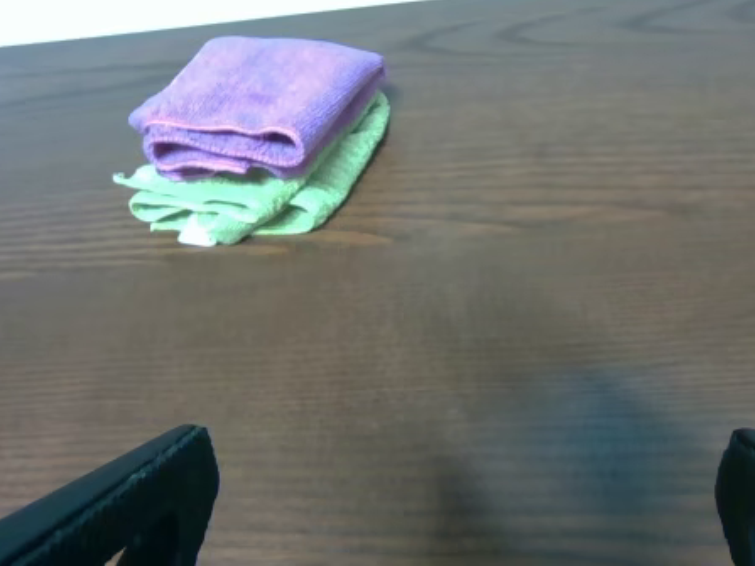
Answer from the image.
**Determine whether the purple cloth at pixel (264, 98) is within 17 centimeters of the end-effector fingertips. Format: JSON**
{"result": false}

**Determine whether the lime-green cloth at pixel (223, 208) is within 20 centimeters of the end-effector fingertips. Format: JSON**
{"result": false}

